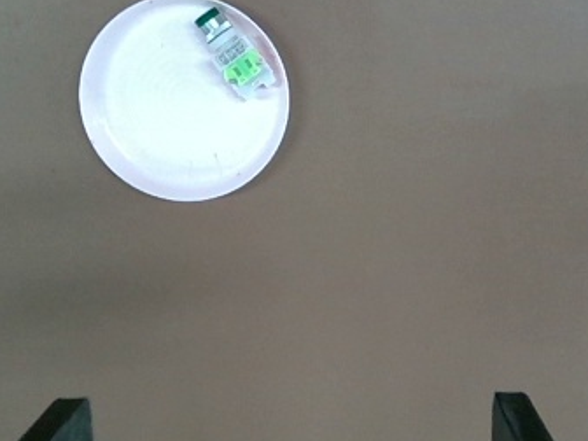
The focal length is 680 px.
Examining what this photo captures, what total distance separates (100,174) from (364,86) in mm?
257

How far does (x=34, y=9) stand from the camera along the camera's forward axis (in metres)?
0.599

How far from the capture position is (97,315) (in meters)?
0.677

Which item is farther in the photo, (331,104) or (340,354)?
(340,354)

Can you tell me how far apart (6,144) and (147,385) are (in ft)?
0.881

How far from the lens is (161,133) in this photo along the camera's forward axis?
626 millimetres

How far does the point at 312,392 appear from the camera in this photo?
697mm

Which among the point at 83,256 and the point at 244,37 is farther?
the point at 83,256

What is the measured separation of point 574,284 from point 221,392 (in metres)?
0.367

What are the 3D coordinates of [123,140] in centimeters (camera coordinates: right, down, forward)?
(-15.5, -7.4, 62.8)

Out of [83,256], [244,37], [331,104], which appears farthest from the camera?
[83,256]

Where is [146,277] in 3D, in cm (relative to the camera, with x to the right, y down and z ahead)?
(-14.0, 5.3, 66.6)

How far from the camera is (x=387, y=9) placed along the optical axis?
59.4 cm

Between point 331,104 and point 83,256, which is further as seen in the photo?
point 83,256

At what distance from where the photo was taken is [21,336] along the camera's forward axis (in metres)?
0.683

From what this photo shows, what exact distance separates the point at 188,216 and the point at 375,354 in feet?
0.752

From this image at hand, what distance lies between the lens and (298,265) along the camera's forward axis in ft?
2.167

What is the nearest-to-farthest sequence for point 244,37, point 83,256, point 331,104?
point 244,37 < point 331,104 < point 83,256

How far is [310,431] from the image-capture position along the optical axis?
708 millimetres

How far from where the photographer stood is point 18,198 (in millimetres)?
646

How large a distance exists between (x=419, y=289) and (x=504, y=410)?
530 mm

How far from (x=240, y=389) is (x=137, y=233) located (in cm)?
18.6

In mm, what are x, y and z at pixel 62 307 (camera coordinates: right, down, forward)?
(-221, 81, 675)
